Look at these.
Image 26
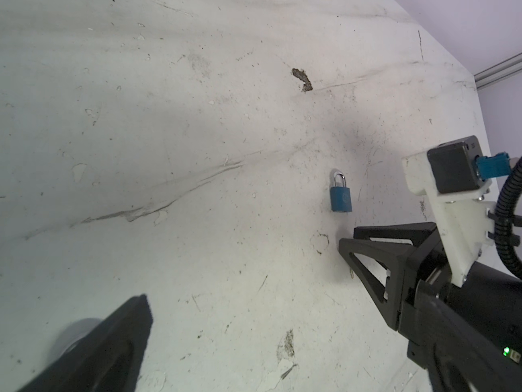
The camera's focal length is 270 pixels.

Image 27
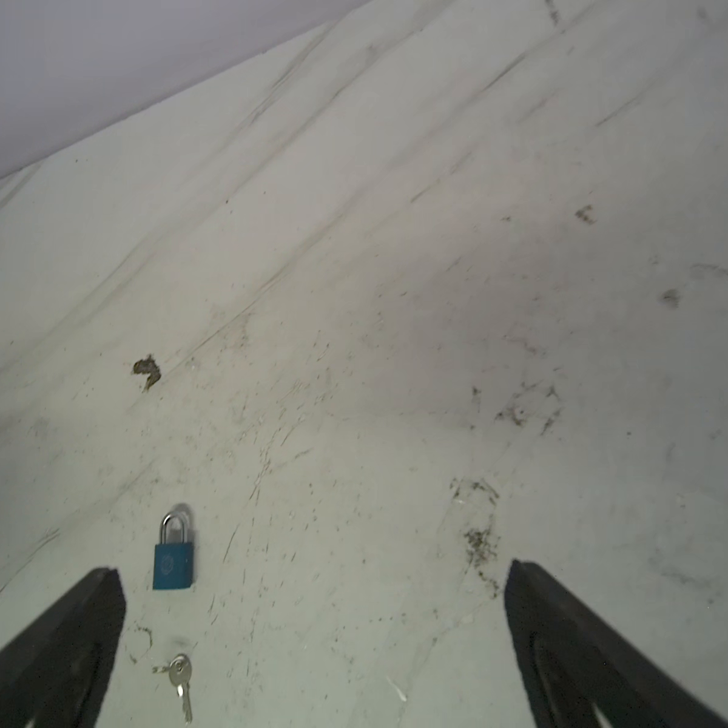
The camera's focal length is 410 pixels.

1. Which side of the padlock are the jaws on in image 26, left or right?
left
